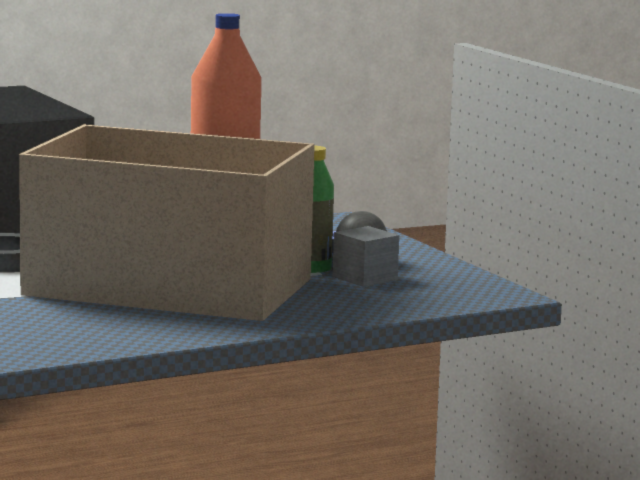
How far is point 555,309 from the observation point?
8.211 ft

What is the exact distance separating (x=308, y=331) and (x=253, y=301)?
0.255ft

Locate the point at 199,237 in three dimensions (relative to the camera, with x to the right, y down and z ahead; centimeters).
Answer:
(-13.8, -0.3, 238.6)

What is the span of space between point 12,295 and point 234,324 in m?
0.282

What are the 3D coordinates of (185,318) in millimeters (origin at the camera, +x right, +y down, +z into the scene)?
(-154, 90, 2392)

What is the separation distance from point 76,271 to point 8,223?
9.097 feet

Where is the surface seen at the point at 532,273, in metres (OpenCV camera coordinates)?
(0.291, 0.046, 2.851)

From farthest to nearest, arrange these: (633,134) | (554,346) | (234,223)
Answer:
1. (554,346)
2. (633,134)
3. (234,223)

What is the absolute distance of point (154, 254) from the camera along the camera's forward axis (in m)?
2.406

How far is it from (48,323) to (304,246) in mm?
349

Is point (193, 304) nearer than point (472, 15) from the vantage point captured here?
Yes

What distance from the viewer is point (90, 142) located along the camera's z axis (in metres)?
2.609

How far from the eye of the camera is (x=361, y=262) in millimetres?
2545

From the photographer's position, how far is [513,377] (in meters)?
2.917

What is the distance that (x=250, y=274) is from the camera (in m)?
2.379

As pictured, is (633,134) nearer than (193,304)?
No

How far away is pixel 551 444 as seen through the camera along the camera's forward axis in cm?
284.9

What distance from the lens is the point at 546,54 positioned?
678.8 cm

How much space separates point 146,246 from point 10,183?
2800 millimetres

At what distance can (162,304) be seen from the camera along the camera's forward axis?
7.931 feet

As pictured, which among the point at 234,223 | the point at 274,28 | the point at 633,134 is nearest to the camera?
the point at 234,223

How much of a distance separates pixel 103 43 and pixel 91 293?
3.757 m

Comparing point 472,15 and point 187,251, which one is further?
point 472,15
